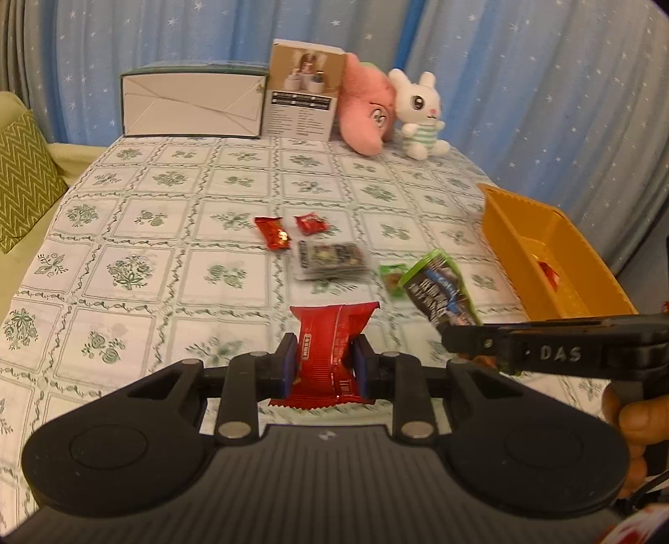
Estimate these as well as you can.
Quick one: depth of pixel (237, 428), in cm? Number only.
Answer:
6.1
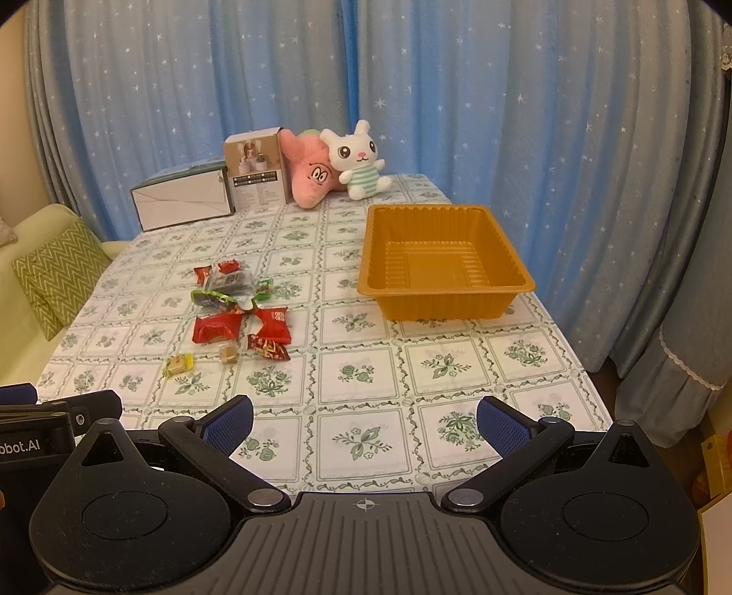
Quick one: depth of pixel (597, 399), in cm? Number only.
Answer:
31.2
